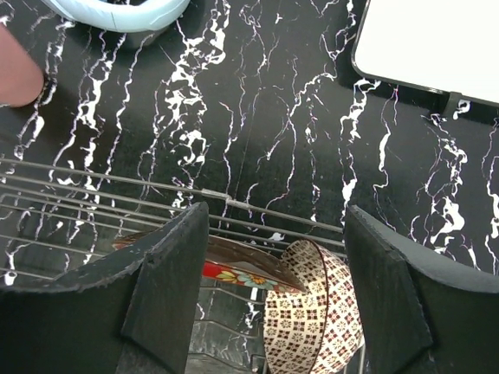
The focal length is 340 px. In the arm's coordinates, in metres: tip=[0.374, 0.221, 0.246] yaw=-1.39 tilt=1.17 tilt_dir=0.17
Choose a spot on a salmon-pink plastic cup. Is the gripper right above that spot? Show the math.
Salmon-pink plastic cup: at (20, 80)
Where the gripper would land: (269, 250)
Gap right in the picture ≈ -0.261 m
Gap up in the picture ≈ 0.170 m
Picture right, in the arm's axes = (cos(yaw), sin(yaw)) = (cos(-1.39), sin(-1.39)) = (0.180, -0.984)
Picture up, in the arm's axes = (-sin(yaw), cos(yaw)) = (0.984, 0.180)
Move = gap right · picture right + gap up · picture up = -0.261 · (0.180, -0.984) + 0.170 · (0.984, 0.180) = (0.120, 0.287) m
Goal = tip + move = (0.374, 0.221) + (0.120, 0.287) = (0.494, 0.508) m
Distance to move = √(0.120² + 0.287²) = 0.311 m
Lined up (within 0.02 m)? 0.311 ≥ 0.02, so no
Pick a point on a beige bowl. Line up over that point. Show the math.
Beige bowl: at (295, 348)
Where the gripper would land: (269, 250)
Gap right in the picture ≈ 0.022 m
Gap up in the picture ≈ -0.085 m
Picture right, in the arm's axes = (cos(yaw), sin(yaw)) = (cos(-1.39), sin(-1.39)) = (0.180, -0.984)
Picture up, in the arm's axes = (-sin(yaw), cos(yaw)) = (0.984, 0.180)
Move = gap right · picture right + gap up · picture up = 0.022 · (0.180, -0.984) + (-0.085) · (0.984, 0.180) = (-0.080, -0.037) m
Goal = tip + move = (0.374, 0.221) + (-0.080, -0.037) = (0.294, 0.184) m
Distance to move = √((-0.080)² + (-0.037)²) = 0.088 m
Lined up to begin with (within 0.02 m)? 0.088 ≥ 0.02, so no
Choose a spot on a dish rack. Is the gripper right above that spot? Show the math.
Dish rack: at (61, 216)
Where the gripper would land: (269, 250)
Gap right in the picture ≈ -0.229 m
Gap up in the picture ≈ 0.037 m
Picture right, in the arm's axes = (cos(yaw), sin(yaw)) = (cos(-1.39), sin(-1.39)) = (0.180, -0.984)
Picture up, in the arm's axes = (-sin(yaw), cos(yaw)) = (0.984, 0.180)
Move = gap right · picture right + gap up · picture up = -0.229 · (0.180, -0.984) + 0.037 · (0.984, 0.180) = (-0.005, 0.232) m
Goal = tip + move = (0.374, 0.221) + (-0.005, 0.232) = (0.369, 0.453) m
Distance to move = √((-0.005)² + 0.232²) = 0.232 m
Lined up (within 0.02 m)? 0.232 ≥ 0.02, so no
